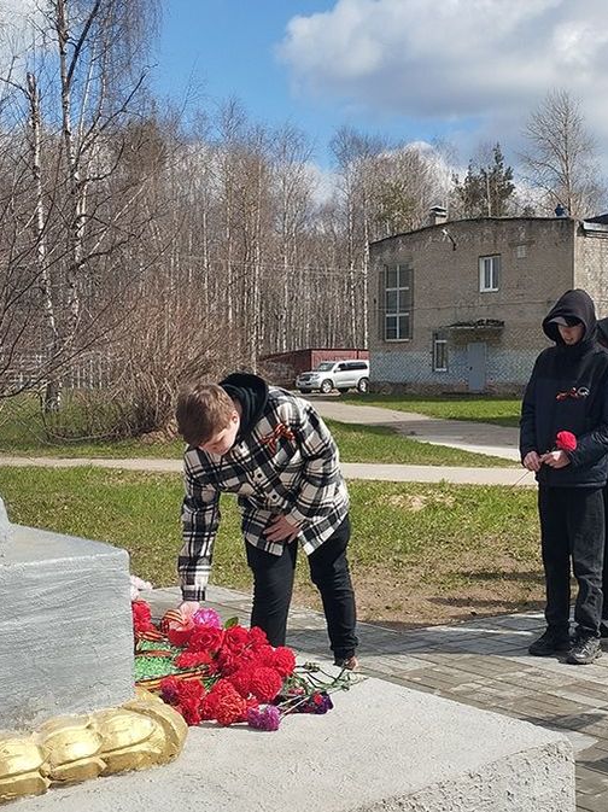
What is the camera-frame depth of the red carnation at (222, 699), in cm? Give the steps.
Opposite edges: (225, 679), (225, 725)
True size across the line of sight ≈ 14.6 cm
Apparent size = 725 - 679 = 46 px
Focal length ≈ 1150 px
Distance = focal length × true size / apparent size = 1150 × 14.6 / 46 = 365.0 cm
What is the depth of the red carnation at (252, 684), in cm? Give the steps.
Opposite edges: (229, 680), (283, 680)
True size across the line of sight ≈ 17.6 cm
Apparent size = 283 - 229 = 54 px
Distance = focal length × true size / apparent size = 1150 × 17.6 / 54 = 374.8 cm
